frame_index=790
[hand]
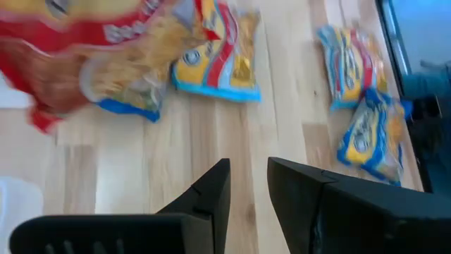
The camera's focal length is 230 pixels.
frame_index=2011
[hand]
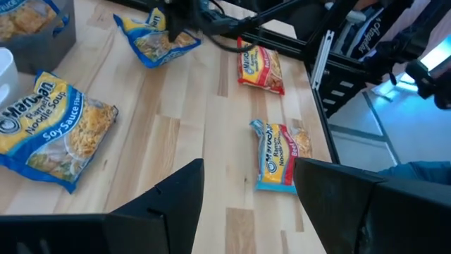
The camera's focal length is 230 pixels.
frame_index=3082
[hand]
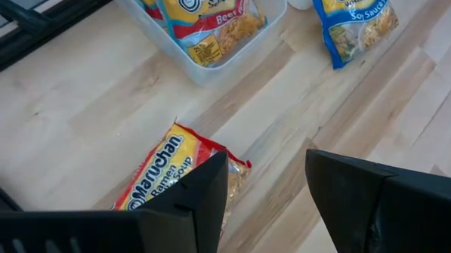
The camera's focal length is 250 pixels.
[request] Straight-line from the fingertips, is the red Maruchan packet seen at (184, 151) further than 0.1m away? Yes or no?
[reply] Yes
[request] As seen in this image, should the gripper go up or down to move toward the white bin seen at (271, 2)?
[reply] up
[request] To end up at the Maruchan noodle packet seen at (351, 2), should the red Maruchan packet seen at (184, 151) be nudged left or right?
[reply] right
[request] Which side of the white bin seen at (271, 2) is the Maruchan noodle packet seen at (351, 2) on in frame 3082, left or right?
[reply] right
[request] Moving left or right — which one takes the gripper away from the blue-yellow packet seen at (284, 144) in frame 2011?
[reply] left
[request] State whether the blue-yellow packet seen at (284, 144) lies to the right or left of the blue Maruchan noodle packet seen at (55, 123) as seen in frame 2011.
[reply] right
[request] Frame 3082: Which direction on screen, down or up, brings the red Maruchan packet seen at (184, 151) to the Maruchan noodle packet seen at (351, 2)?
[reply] up
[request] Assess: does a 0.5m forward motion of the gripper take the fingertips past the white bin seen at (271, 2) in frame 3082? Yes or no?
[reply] Yes
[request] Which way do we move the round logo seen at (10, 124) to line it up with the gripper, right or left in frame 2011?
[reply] right
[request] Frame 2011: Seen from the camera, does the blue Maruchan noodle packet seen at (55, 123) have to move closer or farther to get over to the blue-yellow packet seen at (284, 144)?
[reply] farther
